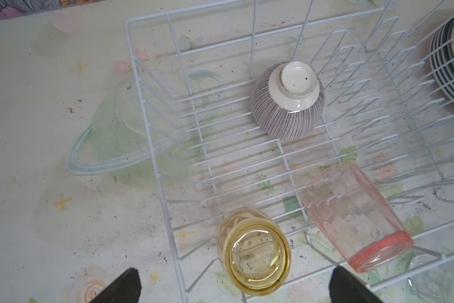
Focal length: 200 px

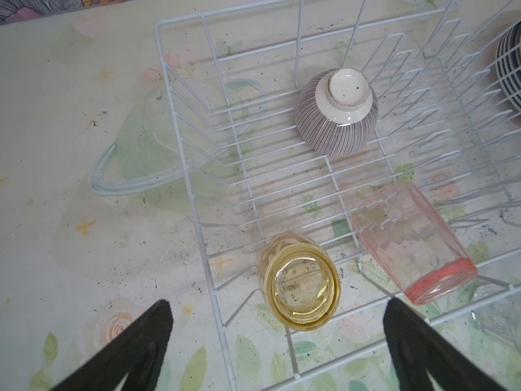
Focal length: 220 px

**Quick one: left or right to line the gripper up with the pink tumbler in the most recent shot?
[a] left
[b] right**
[b] right

